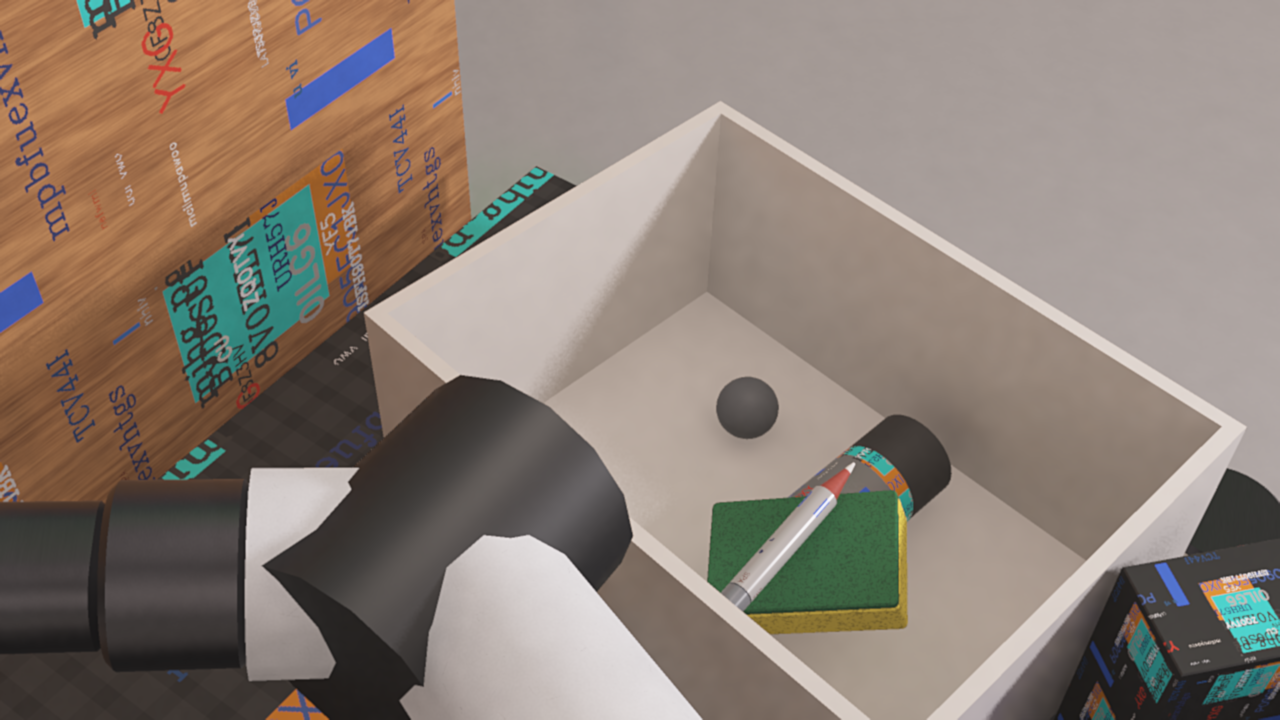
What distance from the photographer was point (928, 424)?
99.7cm

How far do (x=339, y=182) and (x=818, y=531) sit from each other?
1.699 feet

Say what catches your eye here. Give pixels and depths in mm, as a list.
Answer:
- sponge (825, 567): 821 mm

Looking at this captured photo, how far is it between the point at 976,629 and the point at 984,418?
136 millimetres

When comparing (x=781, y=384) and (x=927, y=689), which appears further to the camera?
(x=781, y=384)

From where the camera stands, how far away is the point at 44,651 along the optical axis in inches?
20.63

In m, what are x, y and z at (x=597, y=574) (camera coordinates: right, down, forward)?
(-0.016, 0.082, 0.560)

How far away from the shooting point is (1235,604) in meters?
0.726

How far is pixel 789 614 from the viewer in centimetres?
82.0

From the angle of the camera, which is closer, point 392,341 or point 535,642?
point 535,642

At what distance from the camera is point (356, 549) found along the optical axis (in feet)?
1.659

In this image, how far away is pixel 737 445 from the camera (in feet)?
3.311

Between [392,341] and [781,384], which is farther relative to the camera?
[781,384]

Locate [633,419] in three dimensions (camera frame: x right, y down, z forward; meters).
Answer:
(-0.005, 0.041, 1.023)

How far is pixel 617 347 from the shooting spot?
106.3cm

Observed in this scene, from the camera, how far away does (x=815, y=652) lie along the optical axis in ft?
2.944

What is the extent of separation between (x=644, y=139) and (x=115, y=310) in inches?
59.85

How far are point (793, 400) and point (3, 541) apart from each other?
2.038 feet
